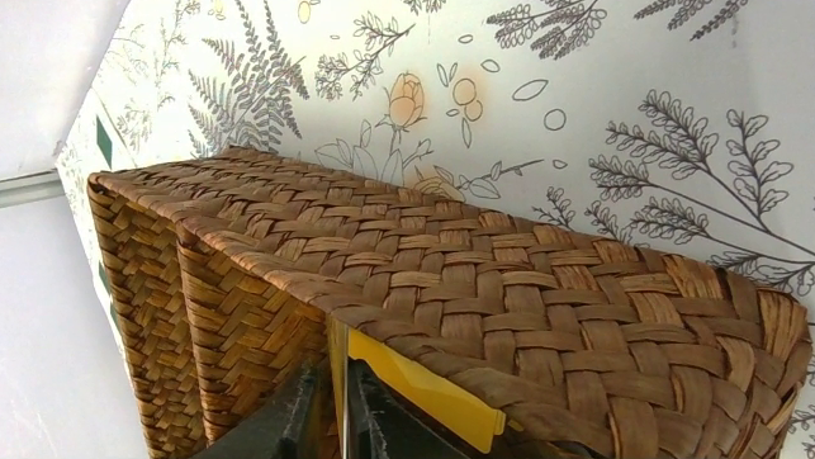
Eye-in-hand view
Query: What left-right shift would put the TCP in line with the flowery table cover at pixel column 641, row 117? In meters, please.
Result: Right: 0.074 metres.
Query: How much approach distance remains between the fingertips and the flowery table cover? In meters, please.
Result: Around 0.035 metres.
